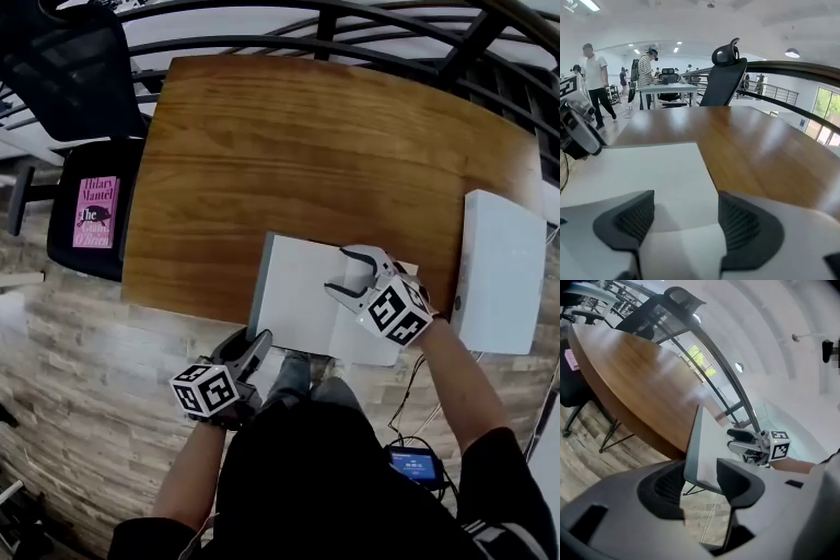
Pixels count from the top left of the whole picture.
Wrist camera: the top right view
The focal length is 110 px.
Guess how far pixel column 596, row 185 is from the lens. Use cm.
Answer:
10.3
Guess how far the white page @ column 643, row 165 is from the lens. Use cm.
Answer:
13.0
Give the depth of pixel column 702, row 71 relative to the camera. Use cm.
Answer:
155.3
Is pixel column 769, row 110 or pixel column 658, row 162 the nearer one?
Answer:
pixel column 658, row 162
Say the depth of pixel column 614, row 148. Use cm.
Answer:
17.2
Estimate how far from the lens pixel column 698, row 165 is. Use cm.
Answer:
13.6
I'd like the distance from the camera to pixel column 618, row 112. Use cm.
Answer:
314.6
What's the distance between the white page @ column 643, row 165 and pixel column 702, row 71, in cm?
Answer:
181.7
